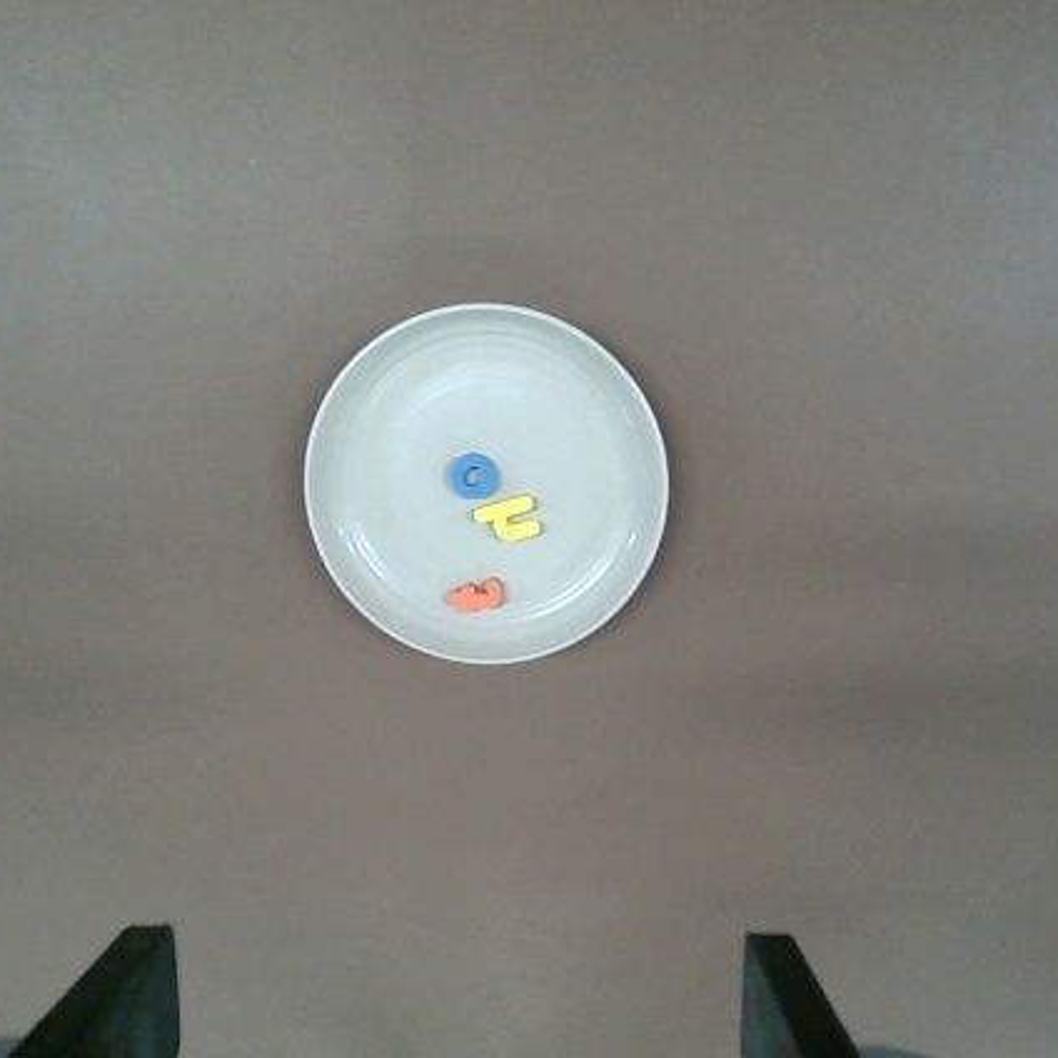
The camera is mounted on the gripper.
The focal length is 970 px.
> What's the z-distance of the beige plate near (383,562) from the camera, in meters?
0.562
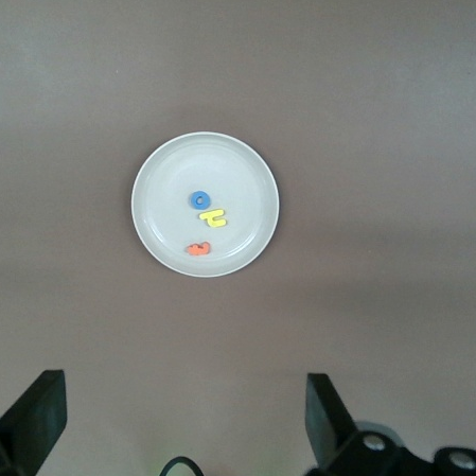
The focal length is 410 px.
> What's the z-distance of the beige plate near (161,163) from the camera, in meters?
0.555
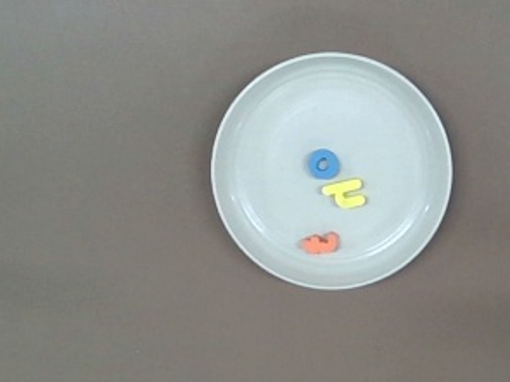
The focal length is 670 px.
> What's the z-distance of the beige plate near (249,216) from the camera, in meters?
0.581
